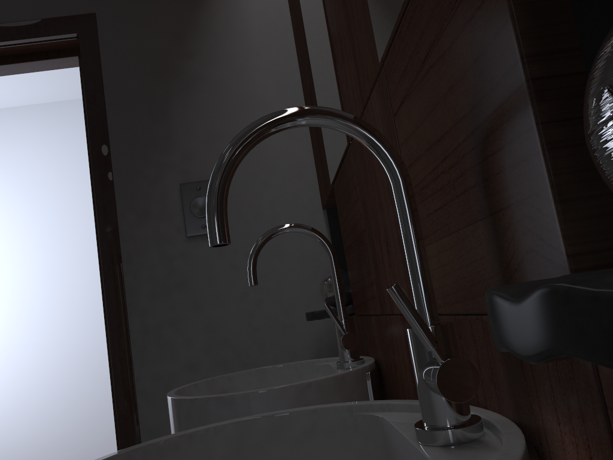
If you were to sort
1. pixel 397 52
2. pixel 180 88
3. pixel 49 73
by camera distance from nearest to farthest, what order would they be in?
1. pixel 397 52
2. pixel 180 88
3. pixel 49 73

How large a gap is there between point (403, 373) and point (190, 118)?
3.63ft

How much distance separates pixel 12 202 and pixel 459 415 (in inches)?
130

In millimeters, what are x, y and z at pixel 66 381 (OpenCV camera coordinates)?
(-1354, 855, 2991)

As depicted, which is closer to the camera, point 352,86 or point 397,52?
point 397,52

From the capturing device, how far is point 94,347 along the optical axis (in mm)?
3027

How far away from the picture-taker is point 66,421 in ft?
9.70

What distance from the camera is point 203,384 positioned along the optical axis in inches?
45.9

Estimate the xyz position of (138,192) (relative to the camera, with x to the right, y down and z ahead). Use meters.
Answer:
(-0.50, -0.11, 1.58)

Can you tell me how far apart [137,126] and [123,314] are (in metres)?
0.57

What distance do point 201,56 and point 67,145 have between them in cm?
191

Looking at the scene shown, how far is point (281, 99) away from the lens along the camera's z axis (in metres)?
1.65

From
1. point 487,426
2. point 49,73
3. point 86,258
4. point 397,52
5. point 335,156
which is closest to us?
point 487,426

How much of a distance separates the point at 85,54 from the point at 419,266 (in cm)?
152

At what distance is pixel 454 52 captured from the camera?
0.44 metres

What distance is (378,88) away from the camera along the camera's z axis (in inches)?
28.2

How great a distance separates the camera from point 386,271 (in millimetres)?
834

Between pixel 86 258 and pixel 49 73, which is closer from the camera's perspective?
pixel 49 73

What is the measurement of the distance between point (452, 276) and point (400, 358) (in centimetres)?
33

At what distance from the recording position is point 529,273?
1.22 ft

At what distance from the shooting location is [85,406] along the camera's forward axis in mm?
2975

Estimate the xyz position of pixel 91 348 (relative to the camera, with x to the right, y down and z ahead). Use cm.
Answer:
(-122, 67, 303)

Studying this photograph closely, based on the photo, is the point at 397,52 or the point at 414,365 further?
the point at 397,52
